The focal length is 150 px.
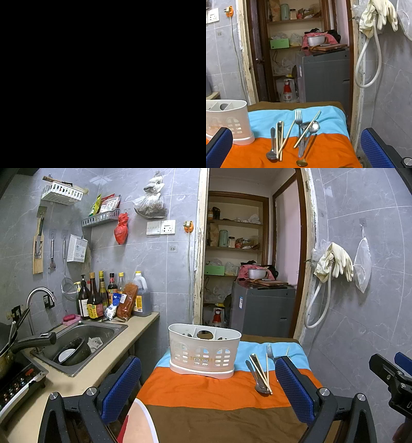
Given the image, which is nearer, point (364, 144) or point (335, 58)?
point (364, 144)

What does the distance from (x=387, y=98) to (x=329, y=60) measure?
0.620 m

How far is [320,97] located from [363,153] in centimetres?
64.1

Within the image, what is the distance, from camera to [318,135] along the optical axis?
463 millimetres

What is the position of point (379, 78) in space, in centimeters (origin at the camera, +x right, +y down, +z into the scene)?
(45.9, -3.9, 92.3)

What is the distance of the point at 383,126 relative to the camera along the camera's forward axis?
88.3 cm

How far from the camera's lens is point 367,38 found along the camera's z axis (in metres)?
0.800

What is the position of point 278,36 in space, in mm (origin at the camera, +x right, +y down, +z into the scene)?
(-421, -670, 2056)

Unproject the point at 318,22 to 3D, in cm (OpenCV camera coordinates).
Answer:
(14.8, -88.5, 208.8)

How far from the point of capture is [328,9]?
6.302ft

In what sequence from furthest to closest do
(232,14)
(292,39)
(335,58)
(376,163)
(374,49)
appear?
(292,39), (335,58), (374,49), (232,14), (376,163)

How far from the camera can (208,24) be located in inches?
29.59

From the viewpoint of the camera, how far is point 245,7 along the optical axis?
0.803 metres

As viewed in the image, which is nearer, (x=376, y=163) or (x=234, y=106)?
(x=376, y=163)

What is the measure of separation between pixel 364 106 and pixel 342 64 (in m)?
0.456

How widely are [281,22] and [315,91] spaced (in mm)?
1234

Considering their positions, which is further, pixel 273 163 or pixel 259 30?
pixel 259 30

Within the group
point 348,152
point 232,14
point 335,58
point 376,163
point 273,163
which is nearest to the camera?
point 376,163

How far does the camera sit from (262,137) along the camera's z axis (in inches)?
17.96

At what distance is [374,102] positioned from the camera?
100.6 centimetres

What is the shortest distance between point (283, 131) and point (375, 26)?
67.4 centimetres

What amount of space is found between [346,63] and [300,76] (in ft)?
1.440

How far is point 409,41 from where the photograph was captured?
56.7cm
